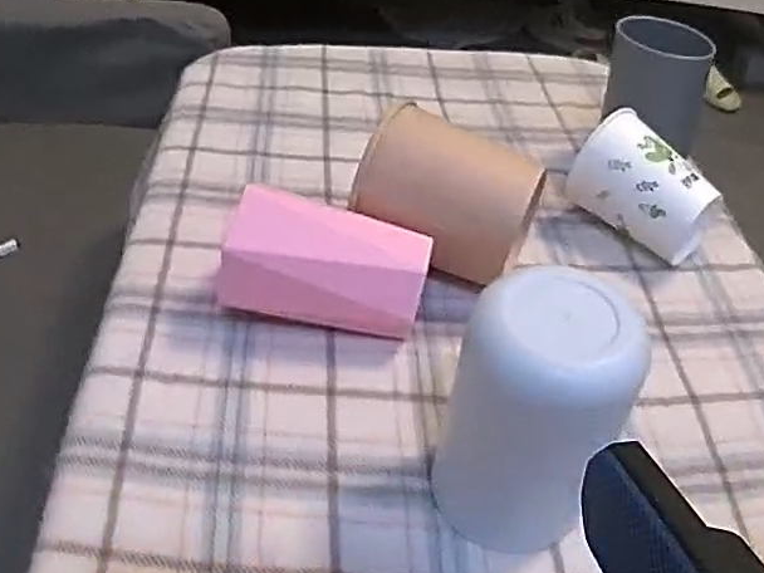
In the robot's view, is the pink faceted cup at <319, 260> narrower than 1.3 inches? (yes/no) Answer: No
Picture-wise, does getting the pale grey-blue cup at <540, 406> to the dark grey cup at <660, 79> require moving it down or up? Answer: Up
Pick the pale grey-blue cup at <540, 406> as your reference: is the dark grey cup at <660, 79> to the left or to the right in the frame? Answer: Right
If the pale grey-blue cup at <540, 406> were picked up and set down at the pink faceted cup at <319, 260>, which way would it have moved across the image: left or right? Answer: Left
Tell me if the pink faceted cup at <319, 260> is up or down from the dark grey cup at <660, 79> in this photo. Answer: Down
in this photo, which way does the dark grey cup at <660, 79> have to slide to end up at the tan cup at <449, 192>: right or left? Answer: Left
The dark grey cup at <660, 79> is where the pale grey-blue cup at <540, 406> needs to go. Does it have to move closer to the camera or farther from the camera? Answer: Farther
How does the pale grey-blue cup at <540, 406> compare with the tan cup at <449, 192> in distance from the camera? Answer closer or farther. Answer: Closer
